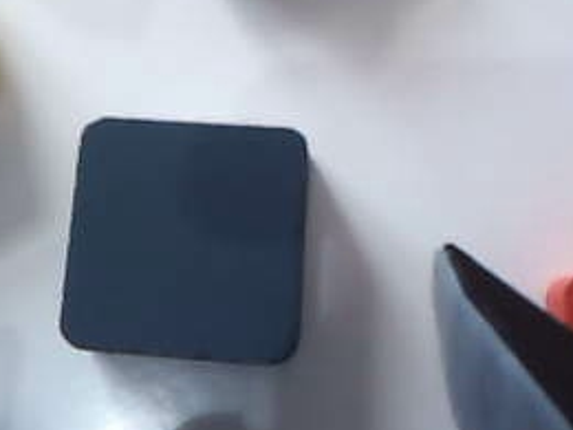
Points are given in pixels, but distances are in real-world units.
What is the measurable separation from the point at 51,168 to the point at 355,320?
52 mm

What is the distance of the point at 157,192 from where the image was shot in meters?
0.14

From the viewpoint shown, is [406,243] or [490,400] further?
[406,243]

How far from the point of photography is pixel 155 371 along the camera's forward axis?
0.503 ft

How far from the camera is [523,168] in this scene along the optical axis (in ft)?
0.50

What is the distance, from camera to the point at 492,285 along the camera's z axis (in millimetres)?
105

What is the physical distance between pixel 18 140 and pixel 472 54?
0.07 metres

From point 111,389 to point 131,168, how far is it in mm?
36

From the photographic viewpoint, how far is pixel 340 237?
0.15m

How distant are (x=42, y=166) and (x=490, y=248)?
0.07m

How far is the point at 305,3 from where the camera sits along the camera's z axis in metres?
0.15

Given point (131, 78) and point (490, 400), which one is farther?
point (131, 78)

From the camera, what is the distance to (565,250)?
0.495ft

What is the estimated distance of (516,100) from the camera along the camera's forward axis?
15.3cm

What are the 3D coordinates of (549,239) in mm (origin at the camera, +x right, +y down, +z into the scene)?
(39, 3, 151)

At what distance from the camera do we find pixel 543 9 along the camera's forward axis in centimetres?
15.3

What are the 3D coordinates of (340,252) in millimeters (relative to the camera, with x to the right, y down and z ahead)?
(8, 6, 153)

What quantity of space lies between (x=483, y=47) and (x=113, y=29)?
5.8 centimetres

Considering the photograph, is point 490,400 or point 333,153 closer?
point 490,400

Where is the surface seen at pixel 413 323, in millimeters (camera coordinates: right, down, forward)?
(19, 16, 153)
